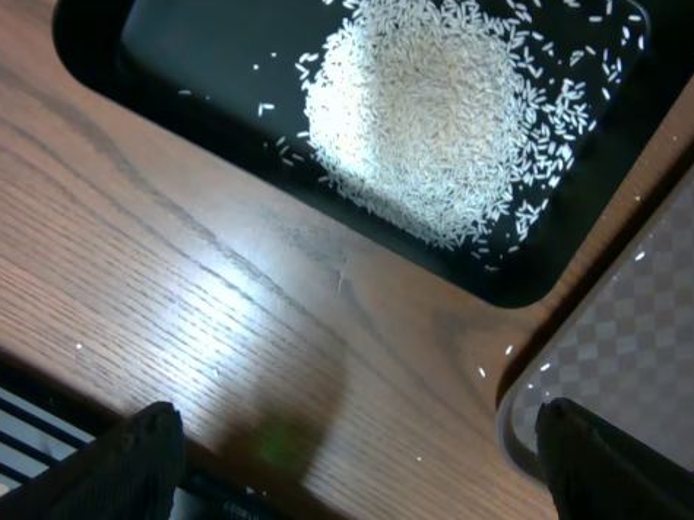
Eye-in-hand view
Operator: Which way and how far, on each of its three axes, should the hand travel to reach the black tray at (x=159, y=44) (centimetres)? Count right and down and forward as positive.
Robot: -10.4, -6.4, 20.2
